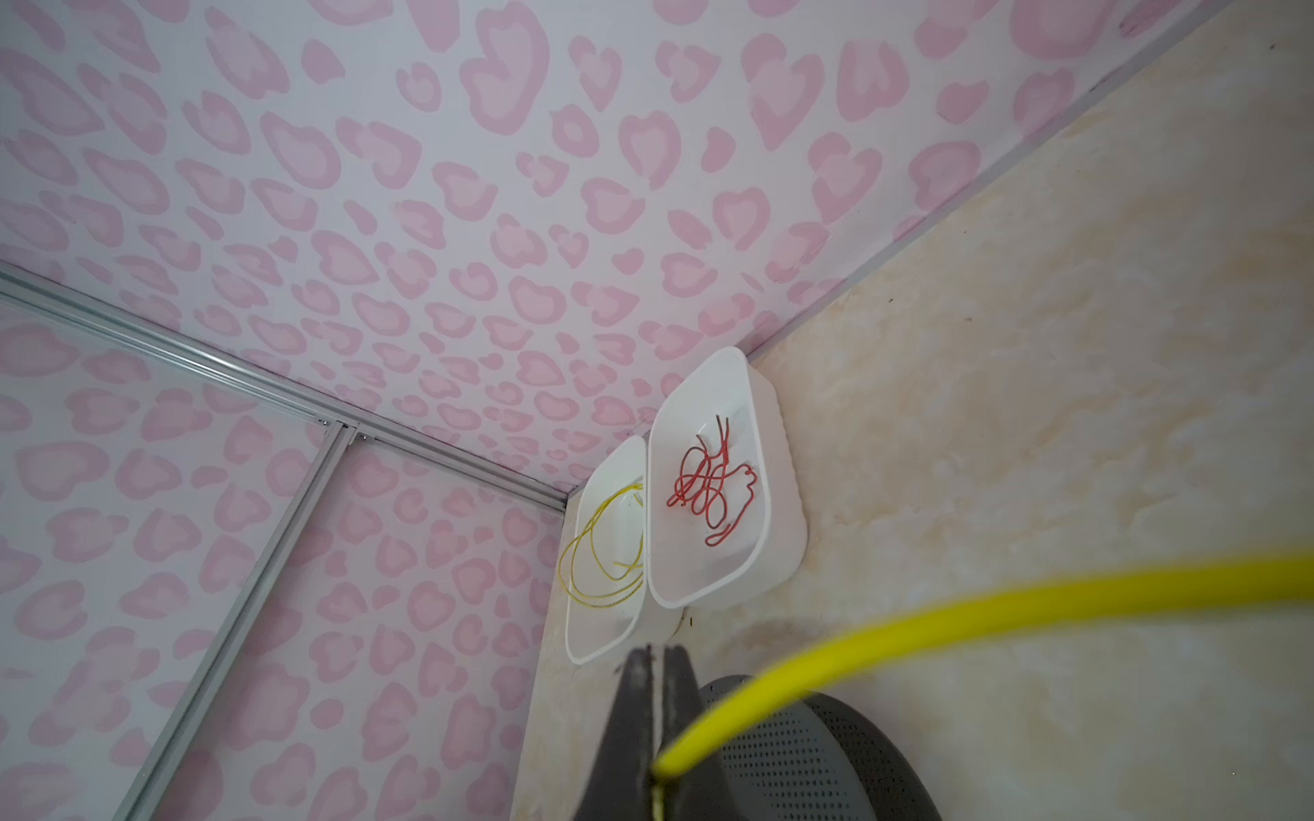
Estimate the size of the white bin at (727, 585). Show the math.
Actual size ≈ 25.1 cm
Edge pixels: (722, 349), (728, 607)
Apparent size = √((728 - 722)² + (607 - 349)²) = 258 px
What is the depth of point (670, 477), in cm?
54.3
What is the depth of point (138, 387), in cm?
64.0
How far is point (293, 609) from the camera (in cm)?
64.5
